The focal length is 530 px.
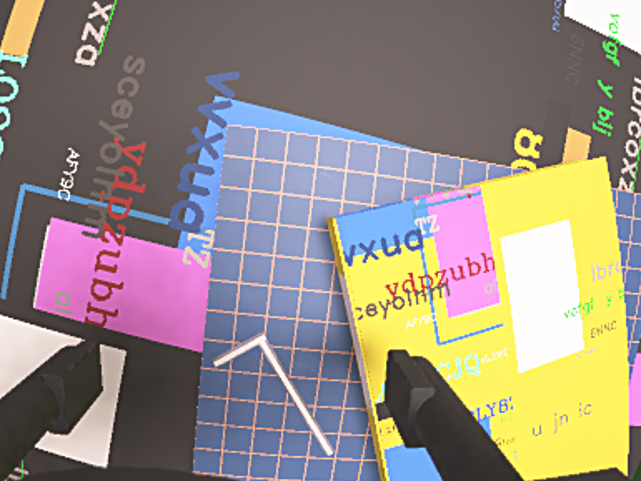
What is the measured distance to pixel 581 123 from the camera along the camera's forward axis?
0.222 m

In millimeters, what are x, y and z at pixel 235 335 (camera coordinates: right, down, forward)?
(-33, 37, 204)

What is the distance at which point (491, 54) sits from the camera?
0.701 ft

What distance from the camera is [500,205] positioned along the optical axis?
0.198 meters

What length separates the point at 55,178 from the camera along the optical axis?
0.192 m

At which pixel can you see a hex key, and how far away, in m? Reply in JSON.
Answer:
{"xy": [283, 378], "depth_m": 0.204}

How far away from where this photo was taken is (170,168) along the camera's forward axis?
0.198 meters

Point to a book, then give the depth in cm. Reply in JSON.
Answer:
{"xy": [491, 332], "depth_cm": 20.2}

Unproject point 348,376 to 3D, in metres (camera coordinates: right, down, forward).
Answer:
(0.012, 0.055, 0.212)

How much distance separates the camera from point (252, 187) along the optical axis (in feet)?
0.658

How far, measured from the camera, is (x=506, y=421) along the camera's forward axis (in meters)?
0.206

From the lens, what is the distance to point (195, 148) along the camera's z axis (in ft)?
0.653
